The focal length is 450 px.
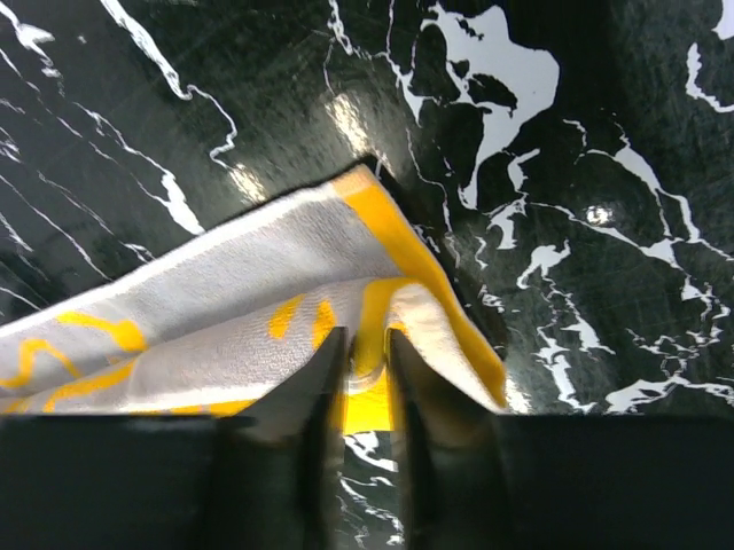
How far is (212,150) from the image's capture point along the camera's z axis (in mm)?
155

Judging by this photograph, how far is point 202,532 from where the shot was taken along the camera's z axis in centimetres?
3.0

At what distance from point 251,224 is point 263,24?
70 mm

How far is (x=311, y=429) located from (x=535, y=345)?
13.1 cm

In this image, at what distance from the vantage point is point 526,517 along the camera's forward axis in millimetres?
30

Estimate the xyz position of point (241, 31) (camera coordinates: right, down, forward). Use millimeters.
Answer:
(-37, -71, 128)

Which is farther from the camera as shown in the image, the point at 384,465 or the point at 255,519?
the point at 384,465

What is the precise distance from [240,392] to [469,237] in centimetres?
10.4

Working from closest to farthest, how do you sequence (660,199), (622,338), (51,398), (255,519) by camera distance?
(255,519) → (660,199) → (622,338) → (51,398)

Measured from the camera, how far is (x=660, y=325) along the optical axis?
6.17 inches

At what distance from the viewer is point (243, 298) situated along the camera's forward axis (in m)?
0.197

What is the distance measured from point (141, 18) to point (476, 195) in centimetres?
11.4

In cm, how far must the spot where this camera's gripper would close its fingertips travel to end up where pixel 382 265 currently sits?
3.0

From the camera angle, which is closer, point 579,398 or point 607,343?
point 607,343

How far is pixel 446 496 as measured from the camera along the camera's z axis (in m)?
0.051

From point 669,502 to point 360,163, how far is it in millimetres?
129

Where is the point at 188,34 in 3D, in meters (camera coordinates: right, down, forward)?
(-0.054, -0.073, 0.132)

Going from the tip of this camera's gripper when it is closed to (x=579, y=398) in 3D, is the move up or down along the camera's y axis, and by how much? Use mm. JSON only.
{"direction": "down", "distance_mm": 31}

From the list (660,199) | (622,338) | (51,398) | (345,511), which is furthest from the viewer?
(345,511)

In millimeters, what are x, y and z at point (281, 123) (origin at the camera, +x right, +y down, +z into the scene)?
(-29, -50, 143)

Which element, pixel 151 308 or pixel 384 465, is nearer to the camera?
pixel 151 308

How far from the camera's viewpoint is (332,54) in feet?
0.413

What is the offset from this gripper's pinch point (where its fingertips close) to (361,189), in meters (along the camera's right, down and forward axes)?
(-0.001, -0.049, 0.000)

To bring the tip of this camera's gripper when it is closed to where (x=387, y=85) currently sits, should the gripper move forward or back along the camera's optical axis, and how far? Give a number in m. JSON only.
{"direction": "back", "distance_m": 0.021}

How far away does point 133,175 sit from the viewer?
0.560ft

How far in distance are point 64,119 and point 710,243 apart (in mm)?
221

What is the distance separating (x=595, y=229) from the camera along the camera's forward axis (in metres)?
0.140
